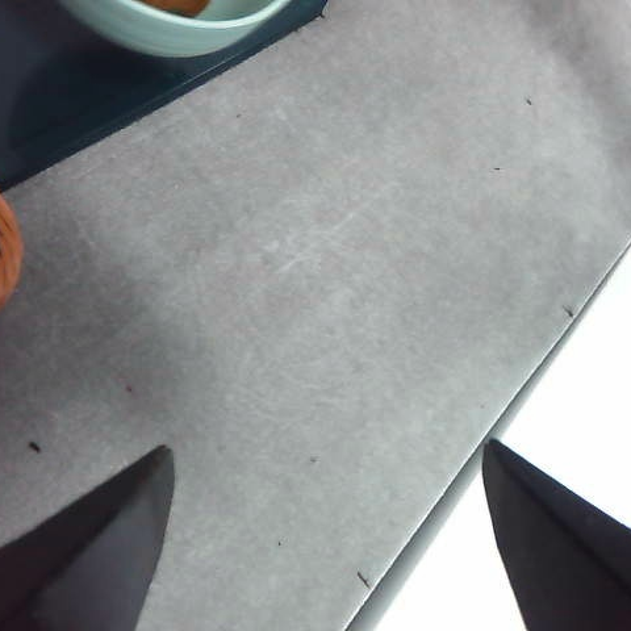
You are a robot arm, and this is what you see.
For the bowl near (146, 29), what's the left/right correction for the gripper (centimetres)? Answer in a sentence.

With respect to the gripper tips, the lateral displacement of the bowl near (146, 29) is 7.6 cm left.

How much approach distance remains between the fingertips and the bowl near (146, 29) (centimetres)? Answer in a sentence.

Ignoring sideways offset, the bowl near (146, 29) is ahead of the fingertips along the gripper's axis by 16.4 cm.

